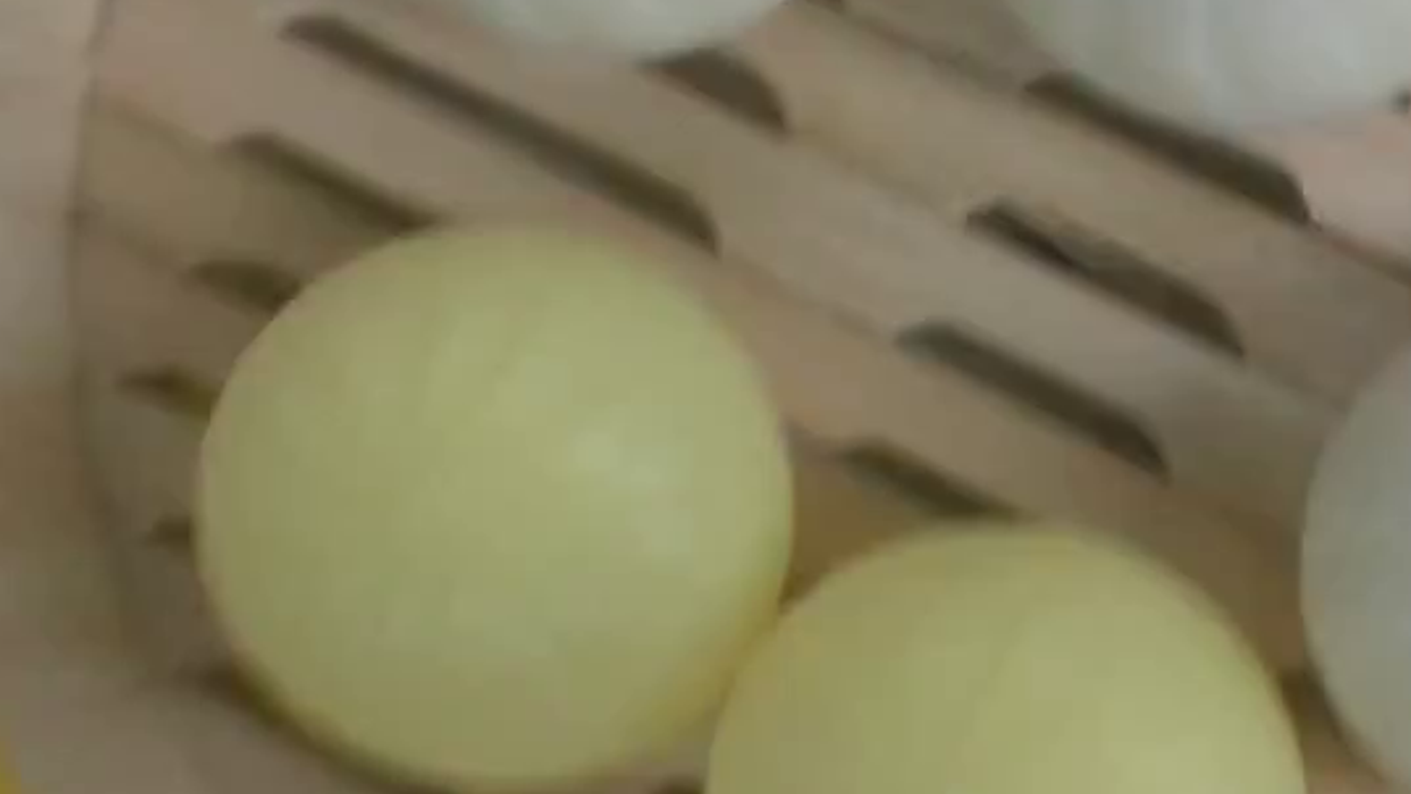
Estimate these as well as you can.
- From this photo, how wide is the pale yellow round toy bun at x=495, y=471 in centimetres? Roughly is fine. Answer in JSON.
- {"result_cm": 6}
